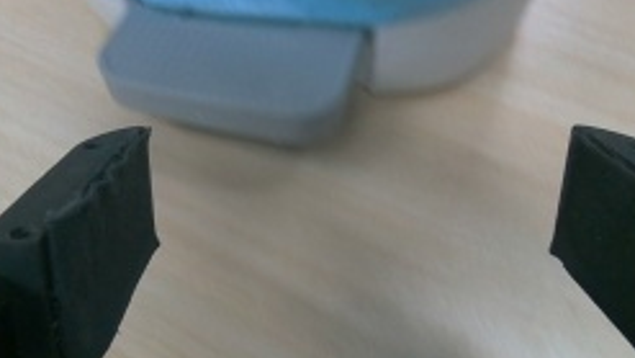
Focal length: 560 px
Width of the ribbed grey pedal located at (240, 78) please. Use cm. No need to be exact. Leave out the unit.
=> 3
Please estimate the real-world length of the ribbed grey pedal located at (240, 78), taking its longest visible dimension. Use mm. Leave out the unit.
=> 66
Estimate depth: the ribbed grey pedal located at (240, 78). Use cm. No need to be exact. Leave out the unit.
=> 14
